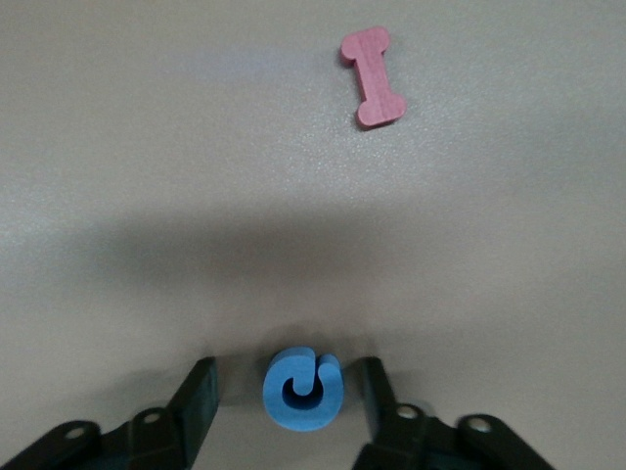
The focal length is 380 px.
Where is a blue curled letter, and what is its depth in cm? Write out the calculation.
Position in the image: (303, 387)
Edge pixels: (265, 378), (342, 401)
Apparent span = √((342 - 265)² + (401 - 378)²) = 80 px
Actual span ≈ 3.0 cm
Distance from the camera = focal length × actual span / apparent span = 380 × 3.0 / 80 = 14.2 cm
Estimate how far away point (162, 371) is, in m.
0.15
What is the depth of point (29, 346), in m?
0.15
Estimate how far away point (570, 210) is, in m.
0.14
